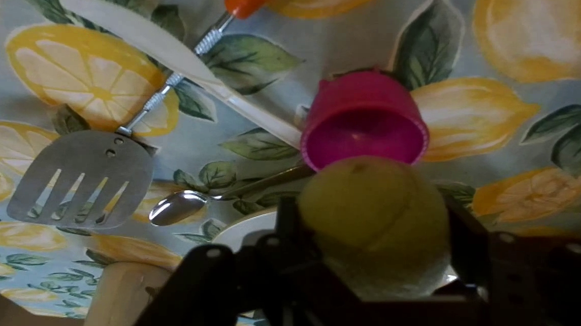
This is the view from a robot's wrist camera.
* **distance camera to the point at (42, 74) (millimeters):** 193
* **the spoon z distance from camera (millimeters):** 277
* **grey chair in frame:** no
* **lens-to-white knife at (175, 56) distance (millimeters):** 167
